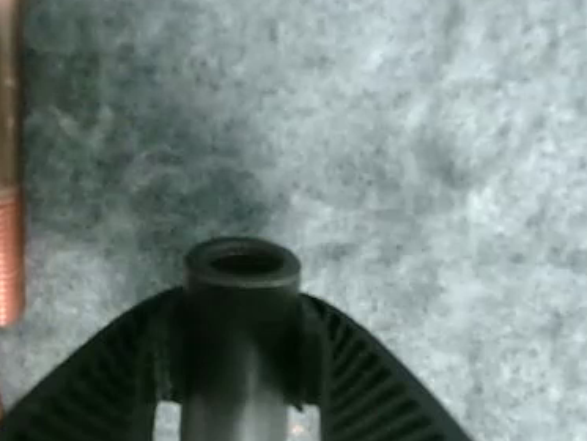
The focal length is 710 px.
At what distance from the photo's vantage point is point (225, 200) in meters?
0.13

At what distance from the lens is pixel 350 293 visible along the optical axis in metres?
0.14

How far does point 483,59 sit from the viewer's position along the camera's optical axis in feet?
0.39

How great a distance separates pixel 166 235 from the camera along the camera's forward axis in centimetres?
13.3

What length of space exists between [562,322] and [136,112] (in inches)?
3.46

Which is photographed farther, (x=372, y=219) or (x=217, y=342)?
(x=372, y=219)

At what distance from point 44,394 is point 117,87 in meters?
0.06

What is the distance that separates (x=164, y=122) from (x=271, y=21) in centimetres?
2.6

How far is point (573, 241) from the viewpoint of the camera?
0.13 meters

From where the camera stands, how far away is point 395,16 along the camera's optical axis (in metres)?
0.12

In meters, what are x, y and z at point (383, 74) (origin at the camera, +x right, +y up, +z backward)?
(0.015, 0.025, -0.122)

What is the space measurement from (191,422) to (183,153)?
4.6 cm

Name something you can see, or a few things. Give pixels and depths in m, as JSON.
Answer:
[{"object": "upright black sleeve", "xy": [235, 402], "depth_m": 0.111}]

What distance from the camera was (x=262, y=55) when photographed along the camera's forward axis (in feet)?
0.40

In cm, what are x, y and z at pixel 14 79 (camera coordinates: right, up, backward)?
(-4.6, 2.3, -11.6)

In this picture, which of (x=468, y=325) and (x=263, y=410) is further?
(x=468, y=325)

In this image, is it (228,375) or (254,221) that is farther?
(254,221)

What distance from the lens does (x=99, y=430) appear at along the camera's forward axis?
9.2 cm
